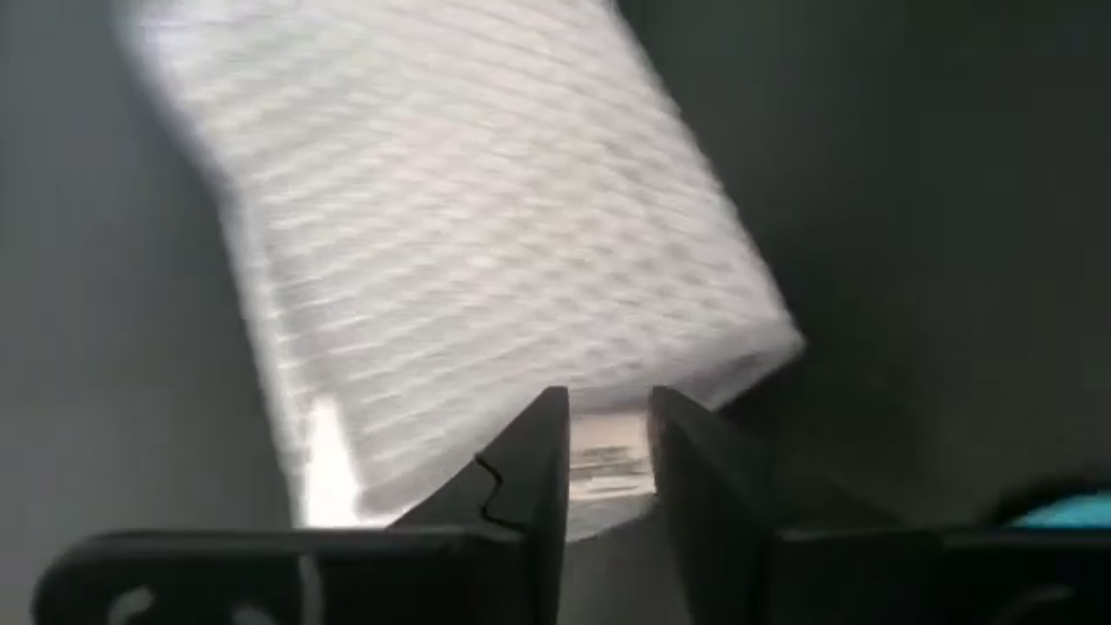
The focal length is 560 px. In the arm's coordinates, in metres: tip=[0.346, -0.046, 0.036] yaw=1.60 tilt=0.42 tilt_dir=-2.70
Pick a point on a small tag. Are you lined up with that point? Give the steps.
Small tag: pixel (606, 467)
Where the gripper would land: (623, 397)
Offset right in the image: about -0.005 m
Offset up in the image: about -0.018 m
Image right, in the arm's axes = (cos(yaw), sin(yaw)) = (cos(1.60), sin(1.60)) = (-0.029, 1.000)
Image up, in the arm's axes = (-sin(yaw), cos(yaw)) = (-1.000, -0.029)
Move = offset right * image right + offset up * image up = -0.005 * (-0.029, 1.000) + (-0.018) * (-1.000, -0.029) = (0.018, -0.004) m
Goal = tip + move = (0.346, -0.046) + (0.018, -0.004) = (0.364, -0.050) m
Distance to move = sqrt(0.018^2 + (-0.004)^2) = 0.018 m
Lined up (within 0.02 m)? 0.018 < 0.02, so yes
